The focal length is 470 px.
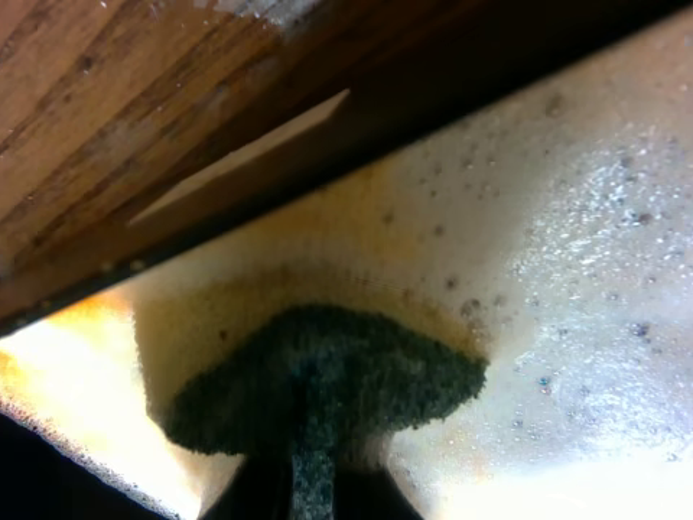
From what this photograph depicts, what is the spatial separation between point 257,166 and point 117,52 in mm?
25

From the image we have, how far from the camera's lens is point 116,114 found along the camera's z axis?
0.068m

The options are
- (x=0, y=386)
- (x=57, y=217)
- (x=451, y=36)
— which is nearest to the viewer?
(x=451, y=36)

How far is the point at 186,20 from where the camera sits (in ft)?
0.195

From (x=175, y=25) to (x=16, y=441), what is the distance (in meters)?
0.114

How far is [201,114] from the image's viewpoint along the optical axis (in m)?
0.067

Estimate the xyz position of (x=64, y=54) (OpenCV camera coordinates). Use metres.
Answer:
(-0.040, -0.029, 0.063)

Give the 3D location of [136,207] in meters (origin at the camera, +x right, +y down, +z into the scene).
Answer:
(-0.036, -0.009, 0.078)

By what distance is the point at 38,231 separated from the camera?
3.27 inches

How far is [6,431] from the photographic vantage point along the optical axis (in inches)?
4.46

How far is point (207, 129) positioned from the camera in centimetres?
6.9

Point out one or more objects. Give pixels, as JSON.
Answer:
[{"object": "dark green sponge", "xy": [322, 377]}]

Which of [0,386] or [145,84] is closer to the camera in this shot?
[145,84]

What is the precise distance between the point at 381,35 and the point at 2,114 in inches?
2.35

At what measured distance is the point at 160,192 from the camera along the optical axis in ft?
0.250

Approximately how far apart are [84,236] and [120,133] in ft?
0.080

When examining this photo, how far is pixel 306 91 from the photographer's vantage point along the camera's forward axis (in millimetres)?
64

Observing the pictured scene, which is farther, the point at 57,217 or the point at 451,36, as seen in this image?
the point at 57,217
